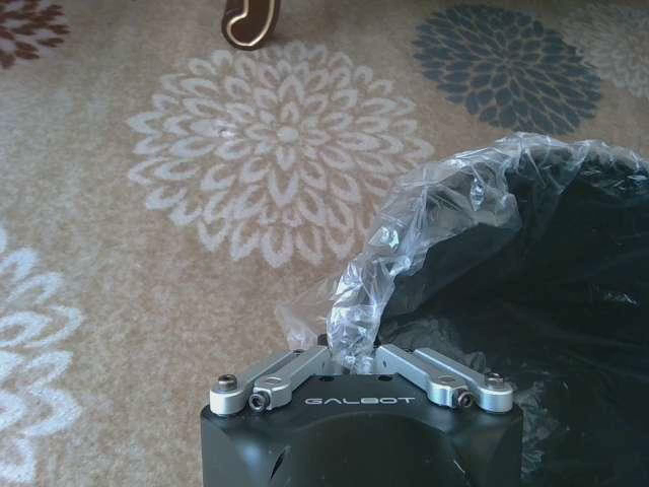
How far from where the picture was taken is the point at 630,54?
2.730 feet

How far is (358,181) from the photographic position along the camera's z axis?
57.9 centimetres

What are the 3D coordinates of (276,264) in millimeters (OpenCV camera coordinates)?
(-62, 20, 499)

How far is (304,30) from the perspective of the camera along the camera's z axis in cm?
72.5

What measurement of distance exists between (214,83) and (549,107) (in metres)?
0.59

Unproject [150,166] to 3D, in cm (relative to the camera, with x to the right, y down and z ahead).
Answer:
(-23.9, -11.1, 54.2)

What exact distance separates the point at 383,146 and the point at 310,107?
0.13 meters

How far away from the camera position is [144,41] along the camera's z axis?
65.7 centimetres

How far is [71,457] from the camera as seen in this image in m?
0.38

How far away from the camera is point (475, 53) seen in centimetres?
76.4

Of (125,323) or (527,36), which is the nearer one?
(125,323)

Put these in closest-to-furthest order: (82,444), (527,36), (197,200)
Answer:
(82,444), (197,200), (527,36)

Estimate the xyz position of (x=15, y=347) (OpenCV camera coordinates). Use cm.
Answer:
(-32.4, 10.3, 41.4)

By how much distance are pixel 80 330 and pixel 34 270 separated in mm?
96

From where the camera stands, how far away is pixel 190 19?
0.70 meters

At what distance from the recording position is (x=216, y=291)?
47.2cm

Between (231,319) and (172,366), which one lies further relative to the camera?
(231,319)

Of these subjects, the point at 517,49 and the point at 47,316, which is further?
the point at 517,49

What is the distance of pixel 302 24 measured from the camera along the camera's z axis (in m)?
0.73

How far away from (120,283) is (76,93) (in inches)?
12.69

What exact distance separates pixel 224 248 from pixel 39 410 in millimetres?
249

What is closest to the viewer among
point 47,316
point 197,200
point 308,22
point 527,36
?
point 47,316

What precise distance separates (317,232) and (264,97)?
0.842 feet
